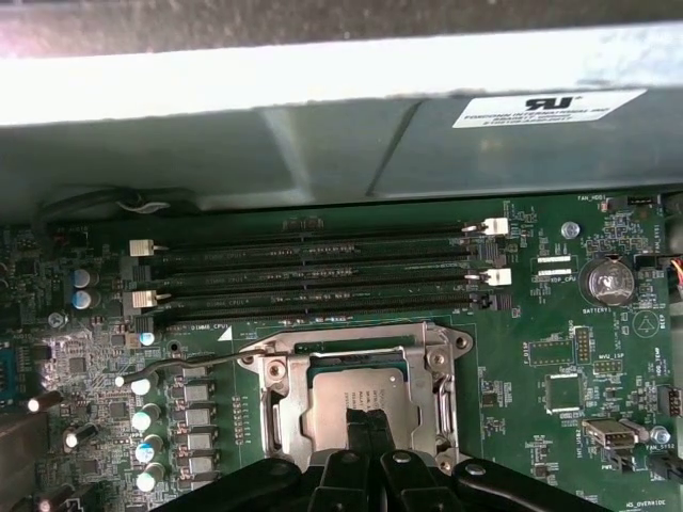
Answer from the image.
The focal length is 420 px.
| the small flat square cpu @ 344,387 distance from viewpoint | 177mm. |
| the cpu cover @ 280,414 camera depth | 178mm. |
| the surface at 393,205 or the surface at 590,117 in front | The surface at 590,117. |
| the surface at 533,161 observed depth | 127mm. |
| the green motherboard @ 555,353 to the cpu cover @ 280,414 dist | 124mm. |
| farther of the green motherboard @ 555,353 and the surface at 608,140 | The green motherboard @ 555,353. |
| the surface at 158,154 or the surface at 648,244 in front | The surface at 158,154. |
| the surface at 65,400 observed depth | 183mm. |
